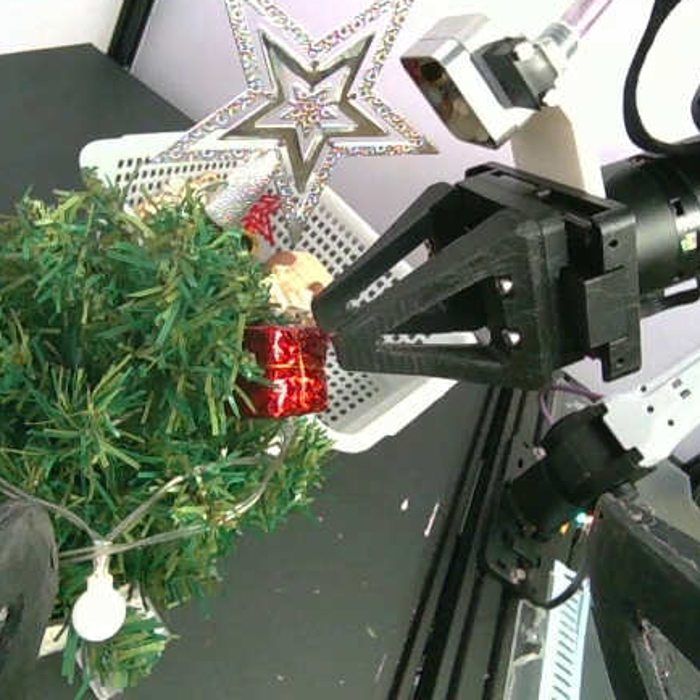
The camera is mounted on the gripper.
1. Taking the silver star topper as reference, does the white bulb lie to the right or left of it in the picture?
left
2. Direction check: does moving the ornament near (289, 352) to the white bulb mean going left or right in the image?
left
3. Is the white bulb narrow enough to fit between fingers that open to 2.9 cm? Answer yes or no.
yes
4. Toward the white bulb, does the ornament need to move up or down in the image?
down
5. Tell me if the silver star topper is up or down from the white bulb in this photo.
up
